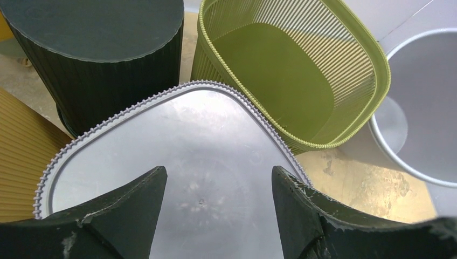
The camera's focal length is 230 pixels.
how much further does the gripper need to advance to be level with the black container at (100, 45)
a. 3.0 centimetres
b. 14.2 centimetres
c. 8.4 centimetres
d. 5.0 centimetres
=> b
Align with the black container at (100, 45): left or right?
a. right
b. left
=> b
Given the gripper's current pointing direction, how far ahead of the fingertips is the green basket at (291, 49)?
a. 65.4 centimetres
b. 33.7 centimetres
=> b
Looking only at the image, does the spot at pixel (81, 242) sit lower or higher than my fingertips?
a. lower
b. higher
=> a
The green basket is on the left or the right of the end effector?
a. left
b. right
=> b
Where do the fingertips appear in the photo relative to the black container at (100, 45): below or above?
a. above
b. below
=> b
